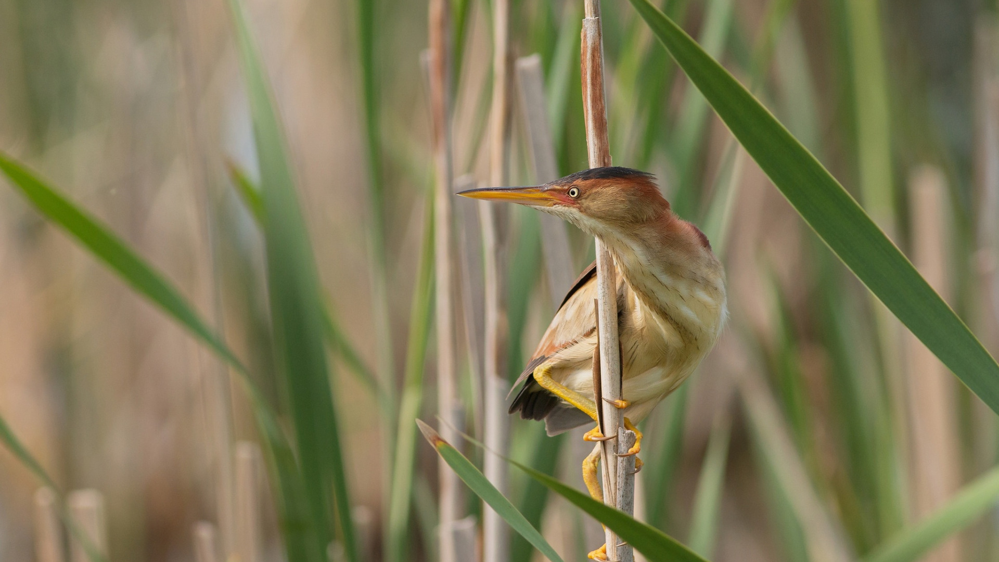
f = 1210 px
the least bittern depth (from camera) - 584 mm.
